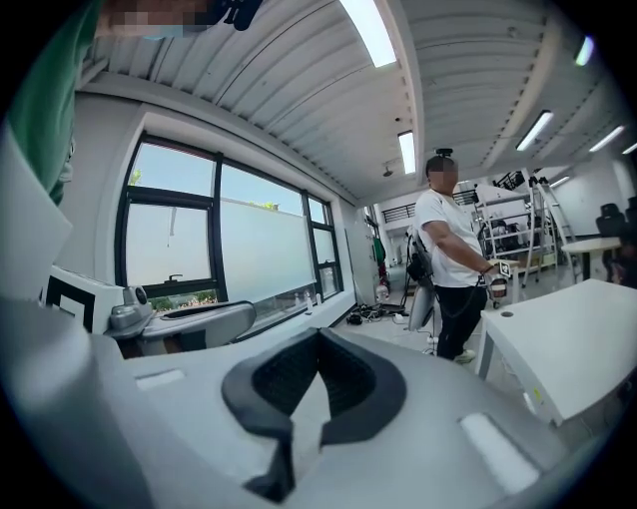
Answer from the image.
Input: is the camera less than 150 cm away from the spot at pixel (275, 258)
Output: nope
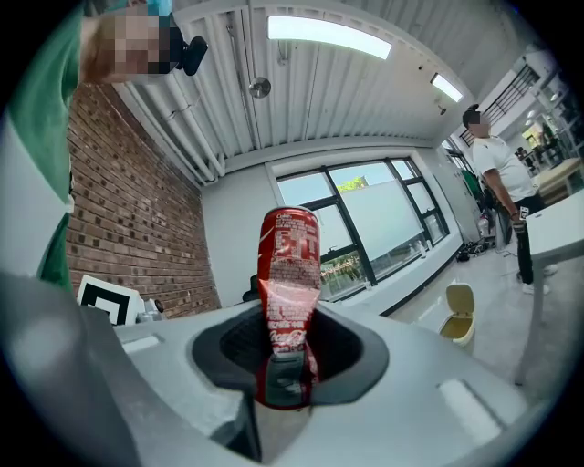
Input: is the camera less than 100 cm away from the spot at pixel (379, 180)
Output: nope
